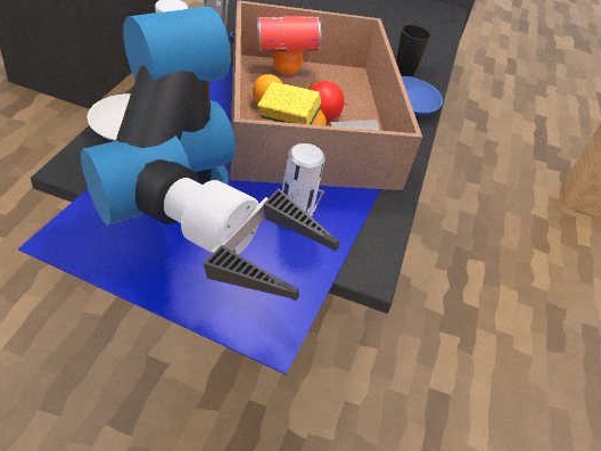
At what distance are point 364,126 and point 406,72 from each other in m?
0.350

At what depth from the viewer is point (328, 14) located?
113.1 cm

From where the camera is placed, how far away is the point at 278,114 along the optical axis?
0.944 meters

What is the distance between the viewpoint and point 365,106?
1.128 meters

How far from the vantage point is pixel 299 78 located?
1163mm

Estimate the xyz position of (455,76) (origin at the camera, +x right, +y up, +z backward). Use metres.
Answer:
(0.739, 0.707, -2.582)

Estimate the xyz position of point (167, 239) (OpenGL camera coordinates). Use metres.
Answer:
(-0.191, -0.020, -0.824)

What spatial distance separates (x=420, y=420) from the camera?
1.393 meters

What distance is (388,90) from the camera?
1.048m

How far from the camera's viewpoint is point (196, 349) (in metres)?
1.445

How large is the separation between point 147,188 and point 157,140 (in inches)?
2.64

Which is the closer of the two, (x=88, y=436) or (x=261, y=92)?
(x=261, y=92)

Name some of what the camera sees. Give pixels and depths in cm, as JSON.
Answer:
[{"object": "can", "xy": [289, 34], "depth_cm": 105.7}, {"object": "cup", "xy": [411, 48], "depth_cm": 118.2}]

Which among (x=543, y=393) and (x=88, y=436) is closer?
(x=88, y=436)

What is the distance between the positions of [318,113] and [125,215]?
408mm

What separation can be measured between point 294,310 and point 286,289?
0.188 meters

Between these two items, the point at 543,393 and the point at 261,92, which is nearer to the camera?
the point at 261,92

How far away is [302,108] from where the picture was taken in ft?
3.039
